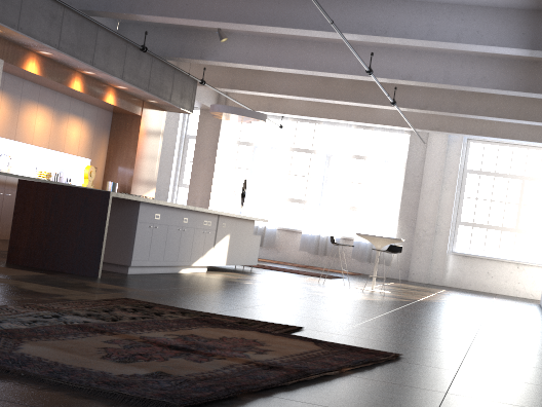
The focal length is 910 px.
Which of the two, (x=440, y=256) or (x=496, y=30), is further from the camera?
(x=440, y=256)

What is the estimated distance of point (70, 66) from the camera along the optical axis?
1327 centimetres

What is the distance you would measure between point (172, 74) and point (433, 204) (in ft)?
30.1

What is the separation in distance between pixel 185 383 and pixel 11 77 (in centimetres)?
970

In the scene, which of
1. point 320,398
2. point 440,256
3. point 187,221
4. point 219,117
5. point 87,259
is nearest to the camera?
point 320,398

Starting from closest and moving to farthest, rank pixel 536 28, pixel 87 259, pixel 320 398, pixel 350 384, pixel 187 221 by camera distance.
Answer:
1. pixel 320 398
2. pixel 350 384
3. pixel 87 259
4. pixel 536 28
5. pixel 187 221

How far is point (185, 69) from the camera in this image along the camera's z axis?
18.7 metres

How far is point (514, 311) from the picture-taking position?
15143 millimetres

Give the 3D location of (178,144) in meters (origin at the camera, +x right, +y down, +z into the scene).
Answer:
(-2.49, -1.58, 24.53)

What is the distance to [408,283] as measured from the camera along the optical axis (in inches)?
832

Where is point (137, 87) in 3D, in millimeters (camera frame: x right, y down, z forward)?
(-2119, -1826, 14538)

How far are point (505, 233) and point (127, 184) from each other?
10.7 m

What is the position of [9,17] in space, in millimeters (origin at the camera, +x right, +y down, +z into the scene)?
(-3080, -2183, 10904)

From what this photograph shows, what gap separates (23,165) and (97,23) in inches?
105

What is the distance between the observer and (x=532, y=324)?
12.6m

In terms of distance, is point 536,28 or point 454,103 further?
point 454,103

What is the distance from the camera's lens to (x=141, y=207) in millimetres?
11240

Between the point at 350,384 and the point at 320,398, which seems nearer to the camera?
the point at 320,398

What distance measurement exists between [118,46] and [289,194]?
10.7m

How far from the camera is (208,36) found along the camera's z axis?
611 inches

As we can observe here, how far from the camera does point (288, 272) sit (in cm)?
1780

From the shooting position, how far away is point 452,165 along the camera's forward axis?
22702 mm

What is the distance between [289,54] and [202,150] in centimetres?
669
